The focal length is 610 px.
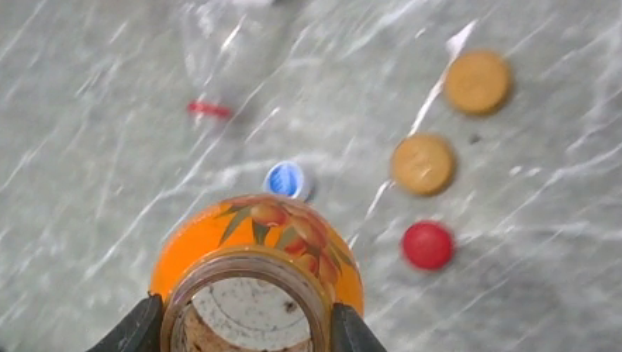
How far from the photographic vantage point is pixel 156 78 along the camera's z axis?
0.506m

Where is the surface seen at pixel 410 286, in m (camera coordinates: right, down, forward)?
(0.065, 0.073, 0.403)

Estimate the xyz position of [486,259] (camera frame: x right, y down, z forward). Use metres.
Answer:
(0.109, 0.053, 0.386)

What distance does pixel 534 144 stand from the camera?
15.05 inches

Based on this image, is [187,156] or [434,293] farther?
[187,156]

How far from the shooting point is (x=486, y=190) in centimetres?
39.1

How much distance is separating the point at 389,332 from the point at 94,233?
27.1 cm

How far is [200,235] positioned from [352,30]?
1.016 feet

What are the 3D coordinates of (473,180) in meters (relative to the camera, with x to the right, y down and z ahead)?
(0.102, 0.004, 0.394)

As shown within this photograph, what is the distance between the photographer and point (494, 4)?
40.1 centimetres

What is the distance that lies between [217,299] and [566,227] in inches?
11.30

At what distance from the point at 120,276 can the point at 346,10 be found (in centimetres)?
28.0

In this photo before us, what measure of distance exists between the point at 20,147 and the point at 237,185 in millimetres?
244

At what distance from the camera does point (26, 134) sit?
56.5 cm

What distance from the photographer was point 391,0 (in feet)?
1.411

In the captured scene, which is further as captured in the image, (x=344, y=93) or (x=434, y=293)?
(x=344, y=93)

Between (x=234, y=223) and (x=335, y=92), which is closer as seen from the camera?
(x=234, y=223)

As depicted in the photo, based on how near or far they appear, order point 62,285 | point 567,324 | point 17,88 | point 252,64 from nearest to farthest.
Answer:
point 567,324, point 252,64, point 62,285, point 17,88

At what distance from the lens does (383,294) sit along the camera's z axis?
0.410 metres

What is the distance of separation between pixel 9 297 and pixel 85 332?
0.102 metres

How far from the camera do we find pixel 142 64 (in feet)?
1.684

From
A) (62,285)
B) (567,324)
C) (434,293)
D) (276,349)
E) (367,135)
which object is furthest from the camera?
(62,285)

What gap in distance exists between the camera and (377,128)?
1.391ft
